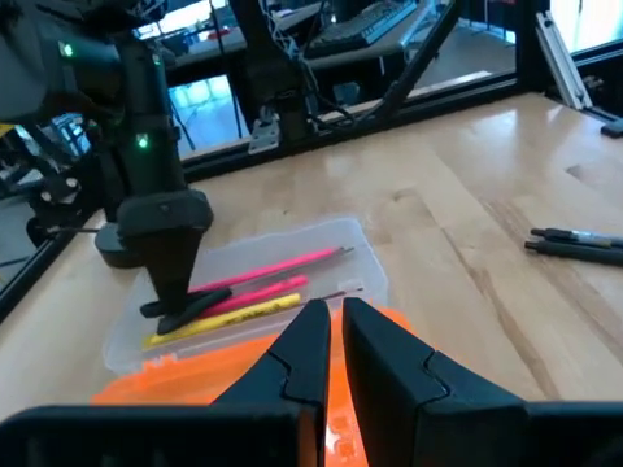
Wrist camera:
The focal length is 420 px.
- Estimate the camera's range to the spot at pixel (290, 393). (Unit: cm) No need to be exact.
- 6 cm
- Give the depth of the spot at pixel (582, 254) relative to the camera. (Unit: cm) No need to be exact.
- 32 cm
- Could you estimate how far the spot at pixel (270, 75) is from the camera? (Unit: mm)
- 613 mm
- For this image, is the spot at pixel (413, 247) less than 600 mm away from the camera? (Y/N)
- Y
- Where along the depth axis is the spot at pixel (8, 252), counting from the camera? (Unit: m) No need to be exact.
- 3.02 m
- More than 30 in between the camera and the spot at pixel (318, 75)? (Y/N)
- Y
